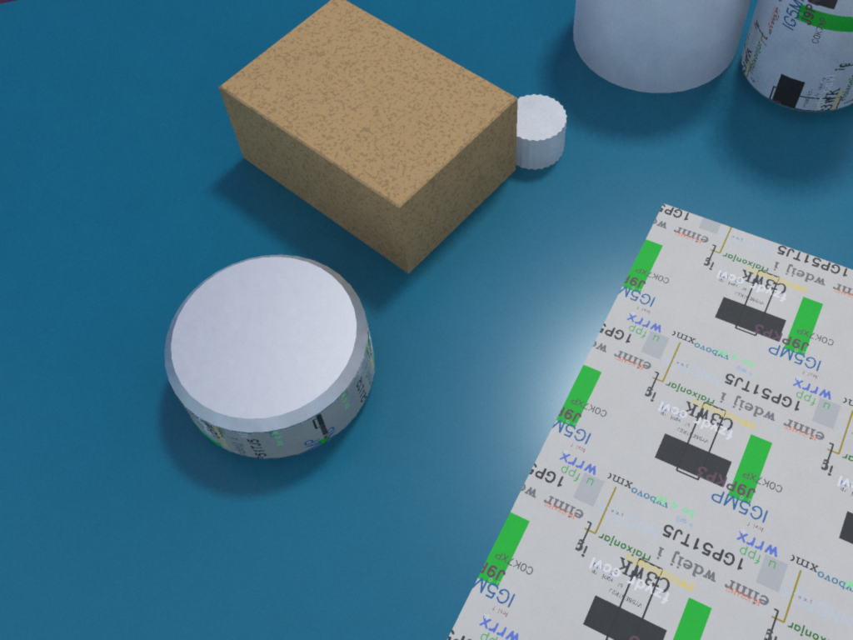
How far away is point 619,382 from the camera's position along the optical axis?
391 mm

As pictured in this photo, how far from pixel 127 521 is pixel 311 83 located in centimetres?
21.1

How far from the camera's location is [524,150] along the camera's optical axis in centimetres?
44.6

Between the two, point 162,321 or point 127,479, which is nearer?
point 127,479

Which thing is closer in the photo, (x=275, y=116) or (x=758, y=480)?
(x=758, y=480)

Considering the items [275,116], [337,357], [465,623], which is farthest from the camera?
[275,116]

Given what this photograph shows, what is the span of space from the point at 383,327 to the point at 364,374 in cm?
4.1

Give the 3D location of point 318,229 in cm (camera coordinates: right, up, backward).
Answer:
(-5.3, 4.4, -44.5)

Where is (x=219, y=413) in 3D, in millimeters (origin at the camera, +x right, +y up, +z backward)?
(-81, -37, -357)

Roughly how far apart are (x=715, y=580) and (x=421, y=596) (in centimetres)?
11.2

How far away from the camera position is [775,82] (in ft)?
1.490

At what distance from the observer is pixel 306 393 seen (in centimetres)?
35.9

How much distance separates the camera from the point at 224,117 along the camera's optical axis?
1.599 feet

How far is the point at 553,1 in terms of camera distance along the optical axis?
20.41 inches

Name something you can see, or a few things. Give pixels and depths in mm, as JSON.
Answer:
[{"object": "box", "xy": [374, 129], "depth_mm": 408}, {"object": "can", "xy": [271, 356], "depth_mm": 369}]

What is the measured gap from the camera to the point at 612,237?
1.415 feet

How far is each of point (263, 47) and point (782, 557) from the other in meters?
0.374

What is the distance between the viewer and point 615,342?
40.2 cm
